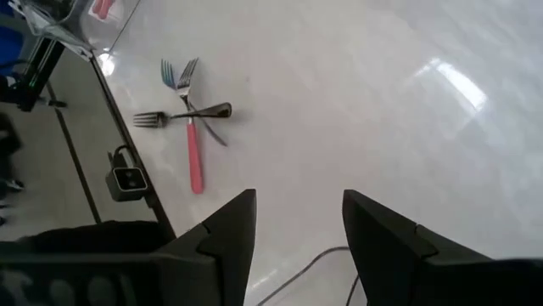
Input: I need to know whether the slim fork handle at x=197, y=181 is less than 0.6m from the hand's fingertips. Write 1 for yes and 0 for no.
Output: 1
